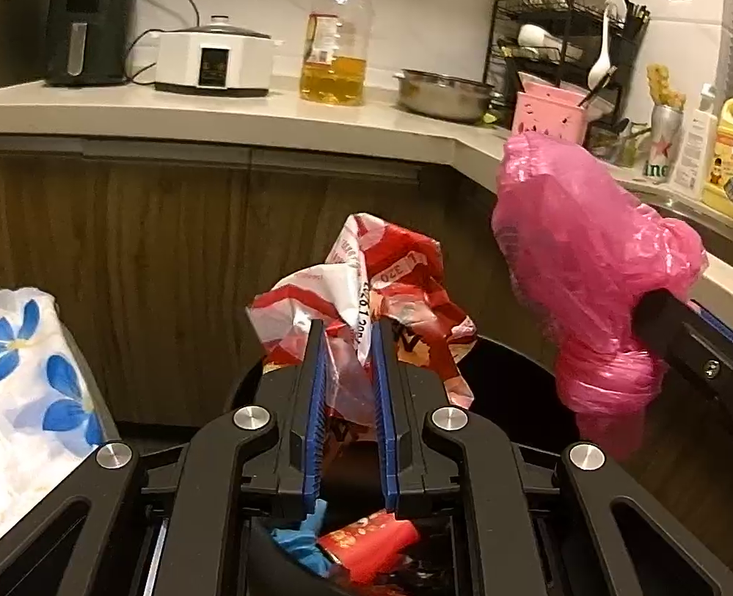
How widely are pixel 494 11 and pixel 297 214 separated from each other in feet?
3.168

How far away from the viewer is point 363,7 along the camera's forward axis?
0.885 metres

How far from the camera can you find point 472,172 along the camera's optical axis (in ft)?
2.137

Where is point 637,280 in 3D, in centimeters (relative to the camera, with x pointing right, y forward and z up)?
(8.5, 12.2, 0.2)

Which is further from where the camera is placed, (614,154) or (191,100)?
(614,154)

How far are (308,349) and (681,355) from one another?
4.23 inches

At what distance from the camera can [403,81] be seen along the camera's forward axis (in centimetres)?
104.1

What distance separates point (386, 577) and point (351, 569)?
0.032 meters

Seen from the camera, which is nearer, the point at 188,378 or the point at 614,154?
the point at 188,378

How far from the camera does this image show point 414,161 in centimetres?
74.5

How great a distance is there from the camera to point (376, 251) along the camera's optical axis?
0.440ft

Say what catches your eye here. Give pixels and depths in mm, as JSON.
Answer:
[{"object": "crumpled red-and-white wrapper", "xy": [368, 293], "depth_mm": 129}]

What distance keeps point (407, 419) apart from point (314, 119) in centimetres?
67.0

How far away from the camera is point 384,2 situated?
105.7 cm

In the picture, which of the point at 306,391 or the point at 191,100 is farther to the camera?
the point at 191,100

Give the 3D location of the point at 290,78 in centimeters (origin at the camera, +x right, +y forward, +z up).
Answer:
(-20.3, 108.5, 58.5)

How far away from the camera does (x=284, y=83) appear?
1058 mm

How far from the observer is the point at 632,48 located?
86.6 centimetres
